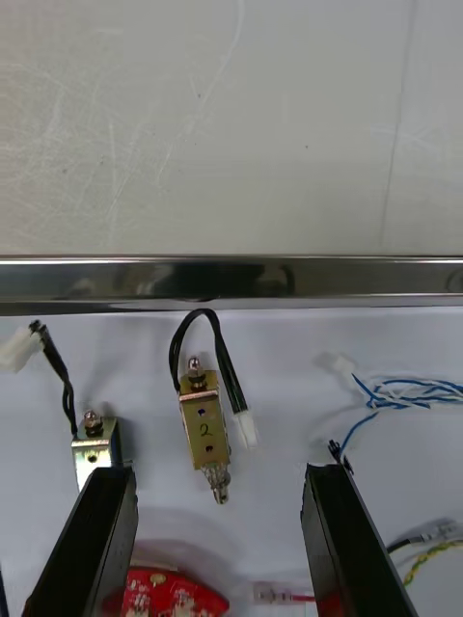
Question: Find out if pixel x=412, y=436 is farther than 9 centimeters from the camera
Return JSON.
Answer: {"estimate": true}

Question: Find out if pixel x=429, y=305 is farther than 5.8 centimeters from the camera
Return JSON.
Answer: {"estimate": true}

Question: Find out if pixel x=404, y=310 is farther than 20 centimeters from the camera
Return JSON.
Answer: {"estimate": false}

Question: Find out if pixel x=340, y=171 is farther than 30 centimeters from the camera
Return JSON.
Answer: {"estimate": false}

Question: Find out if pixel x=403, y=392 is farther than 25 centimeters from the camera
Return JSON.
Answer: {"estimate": false}

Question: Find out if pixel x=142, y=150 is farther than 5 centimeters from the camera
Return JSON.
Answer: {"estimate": true}

